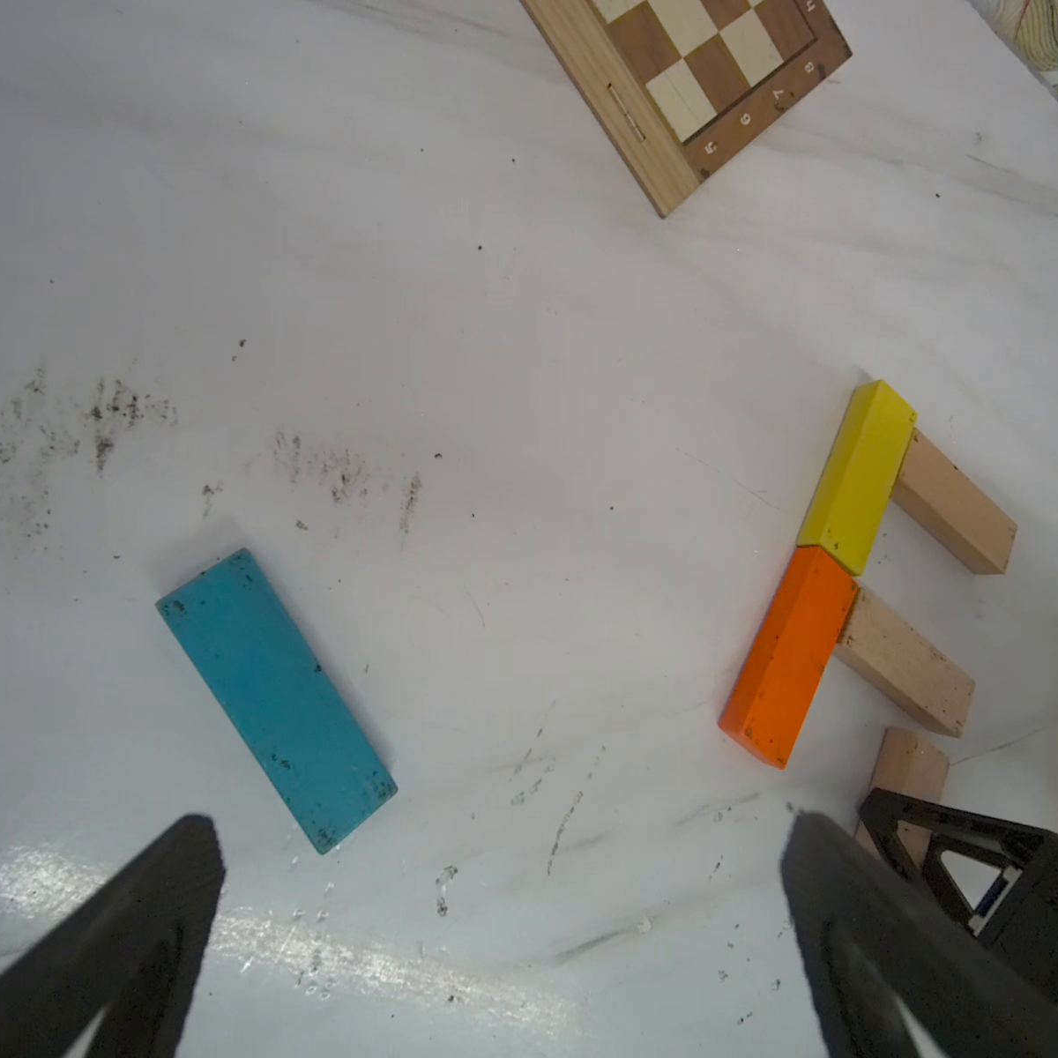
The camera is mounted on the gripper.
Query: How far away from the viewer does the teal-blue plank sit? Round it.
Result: 0.18 m.
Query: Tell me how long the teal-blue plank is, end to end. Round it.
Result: 0.09 m.
